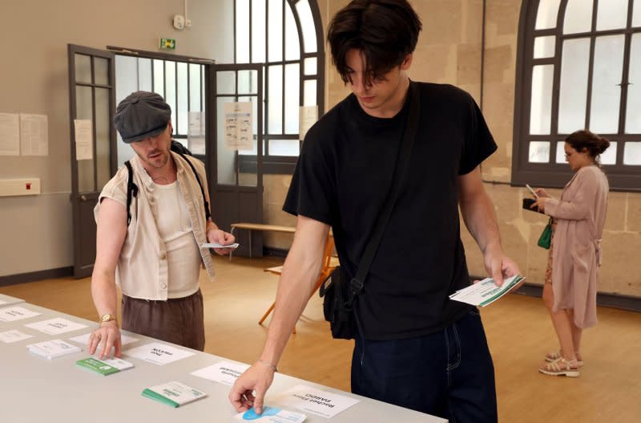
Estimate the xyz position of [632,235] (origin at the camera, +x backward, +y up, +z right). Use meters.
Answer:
(-5.80, -0.22, 2.83)

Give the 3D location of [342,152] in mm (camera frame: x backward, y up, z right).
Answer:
(-1699, 155, 58)

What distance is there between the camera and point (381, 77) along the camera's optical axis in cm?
150

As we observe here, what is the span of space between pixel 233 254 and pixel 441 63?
3.80 metres

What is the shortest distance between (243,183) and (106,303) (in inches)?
263

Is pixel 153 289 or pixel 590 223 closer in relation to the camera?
pixel 153 289

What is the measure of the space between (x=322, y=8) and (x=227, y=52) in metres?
1.74

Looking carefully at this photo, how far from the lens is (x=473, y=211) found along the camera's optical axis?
6.32 feet

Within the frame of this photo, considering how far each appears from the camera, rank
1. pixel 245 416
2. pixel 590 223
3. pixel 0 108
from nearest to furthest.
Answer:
pixel 245 416
pixel 590 223
pixel 0 108

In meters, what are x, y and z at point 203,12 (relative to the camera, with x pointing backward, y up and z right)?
(-8.57, 2.66, -1.57)

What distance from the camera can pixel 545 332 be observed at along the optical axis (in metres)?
5.18

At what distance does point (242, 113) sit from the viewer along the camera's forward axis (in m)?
8.54

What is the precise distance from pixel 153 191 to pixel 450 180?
3.74 ft

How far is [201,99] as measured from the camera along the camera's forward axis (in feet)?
29.9

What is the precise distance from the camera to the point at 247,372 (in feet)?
5.11

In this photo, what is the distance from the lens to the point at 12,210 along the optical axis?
21.7 ft

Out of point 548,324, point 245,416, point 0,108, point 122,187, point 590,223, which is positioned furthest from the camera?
point 0,108

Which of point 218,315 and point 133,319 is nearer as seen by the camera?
point 133,319

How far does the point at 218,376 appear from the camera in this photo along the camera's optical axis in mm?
1838

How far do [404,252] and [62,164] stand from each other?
6.18 meters

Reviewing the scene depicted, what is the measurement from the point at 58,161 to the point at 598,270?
5.66 metres

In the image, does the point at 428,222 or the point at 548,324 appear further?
the point at 548,324

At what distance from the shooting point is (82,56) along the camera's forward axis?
23.0ft
